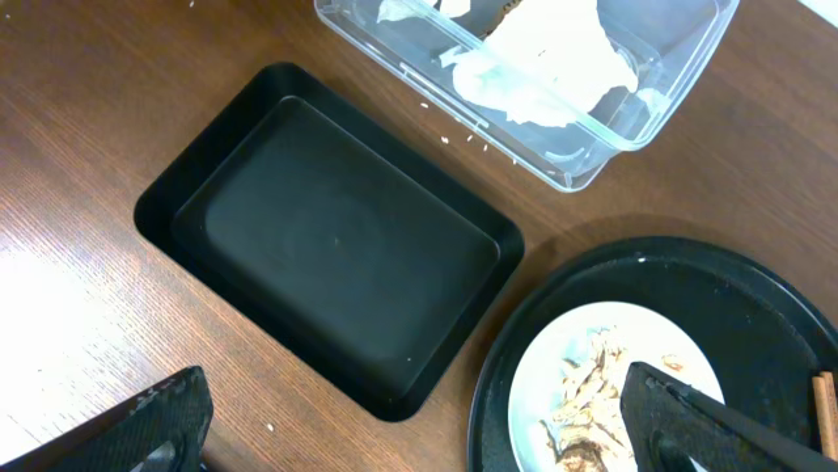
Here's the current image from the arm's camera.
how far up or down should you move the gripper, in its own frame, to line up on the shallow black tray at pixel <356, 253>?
10.6 centimeters down
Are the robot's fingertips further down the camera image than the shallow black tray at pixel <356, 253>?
yes
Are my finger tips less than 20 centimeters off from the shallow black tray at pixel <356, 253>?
no
